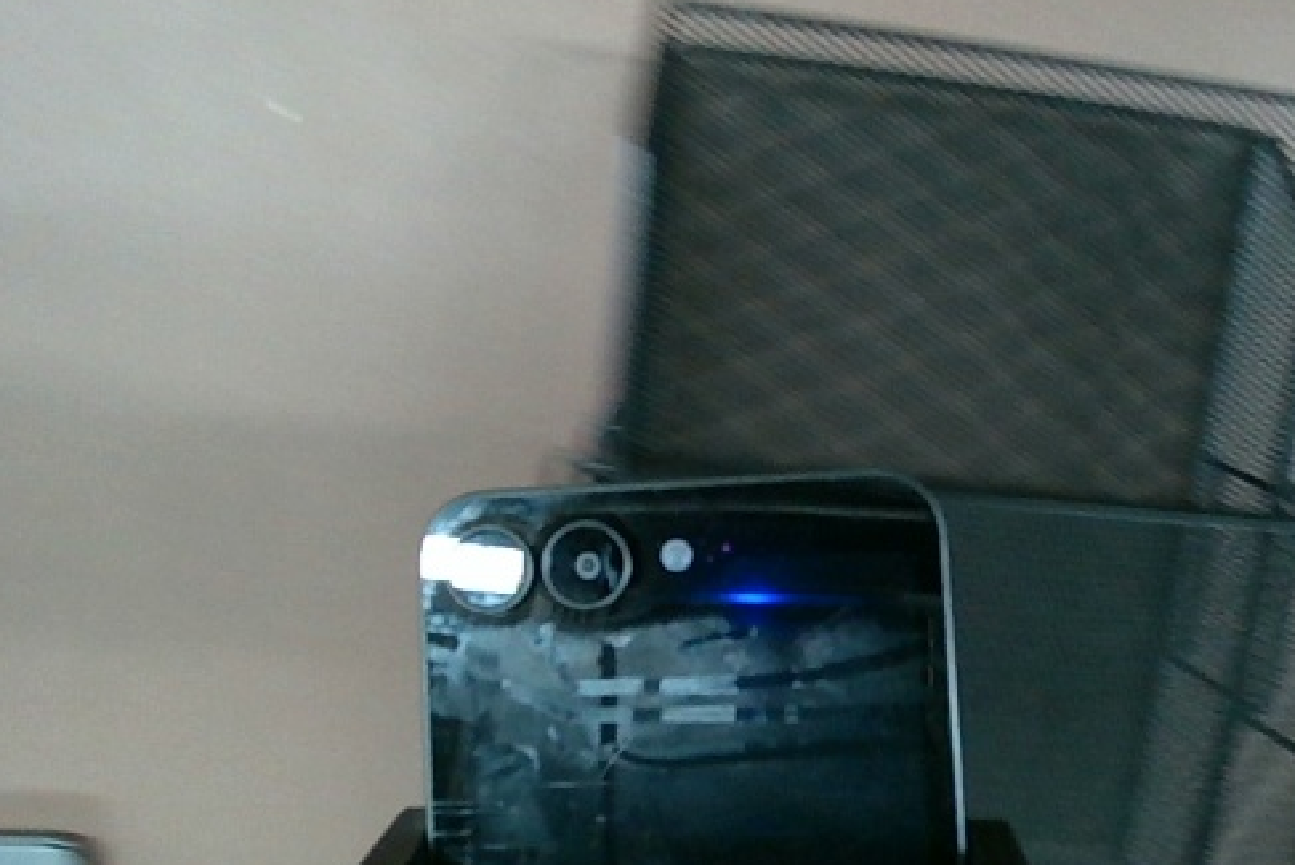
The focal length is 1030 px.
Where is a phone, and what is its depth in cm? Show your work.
Pixel: (698, 823)
Endpoints: (432, 799), (958, 779)
Span in pixels = sqrt((958 - 432)^2 + (799 - 779)^2) = 526 px
True span ≈ 7.3 cm
Distance from the camera = focal length * true span / span in pixels = 1030 * 7.3 / 526 = 14.3 cm
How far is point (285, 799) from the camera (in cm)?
42.6
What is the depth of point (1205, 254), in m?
0.424
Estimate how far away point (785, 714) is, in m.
0.142
